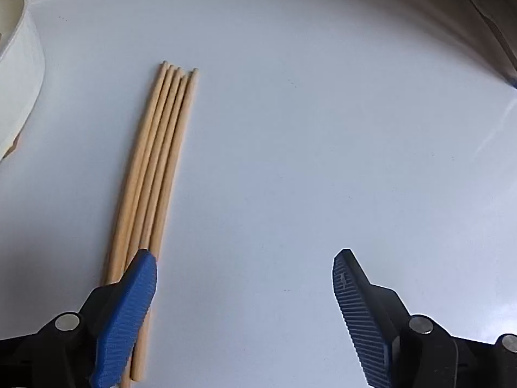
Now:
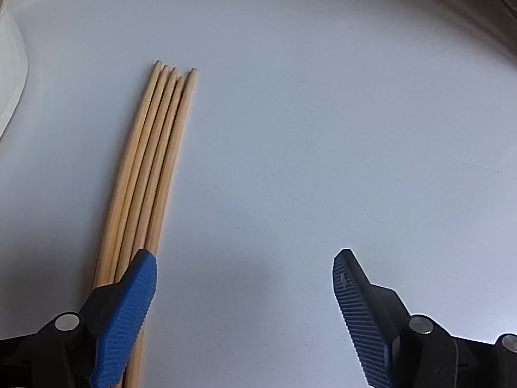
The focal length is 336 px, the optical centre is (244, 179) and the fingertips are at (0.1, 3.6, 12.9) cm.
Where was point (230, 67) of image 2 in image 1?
[226, 67]
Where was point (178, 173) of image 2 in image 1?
[180, 172]
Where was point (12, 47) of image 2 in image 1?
[32, 45]
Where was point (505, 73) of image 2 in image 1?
[477, 74]
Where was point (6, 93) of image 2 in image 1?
[27, 86]
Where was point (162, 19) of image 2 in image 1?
[167, 23]
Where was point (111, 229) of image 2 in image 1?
[122, 223]
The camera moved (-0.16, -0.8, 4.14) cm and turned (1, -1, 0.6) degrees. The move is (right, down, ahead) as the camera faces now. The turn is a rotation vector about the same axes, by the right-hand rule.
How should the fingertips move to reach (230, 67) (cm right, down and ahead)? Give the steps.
Same point in image 1: (226, 67)
Lens distortion: small
Without the rotation = (226, 67) rotated by (-1, 1, -0.6) degrees = (231, 74)
Parallax in y = 74 - 67 = 7 px, too small to triangulate
Depth by eye ≈ 22.8 cm
Right of the camera ≈ -1.0 cm
Down from the camera ≈ -7.9 cm
Offset = (right, down, depth) - fingertips = (-1.0, -7.9, 22.8) - (0.1, 3.6, 12.9) = (-1.1, -11.5, 9.9) cm
If I closed now, would that point be between the fingertips? no
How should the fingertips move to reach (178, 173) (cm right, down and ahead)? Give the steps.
Same point in image 1: (180, 172)
Lens distortion: small
Without the rotation = (180, 172) rotated by (-1, 1, -0.6) degrees = (186, 179)
Parallax in x = 186 - 178 = 8 px, too small to triangulate
Depth by eye ≈ 19.0 cm
Right of the camera = (x - centre x) × depth / focal length = (178 - 244) × 19.0 / 336 = -3.7 cm
Down from the camera = (y - centre y) × depth / focal length = (173 - 179) × 19.0 / 336 = -0.3 cm
Offset = (right, down, depth) - fingertips = (-3.7, -0.3, 19.0) - (0.1, 3.6, 12.9) = (-3.8, -3.9, 6.1) cm
If I closed now, would that point be between the fingertips? no
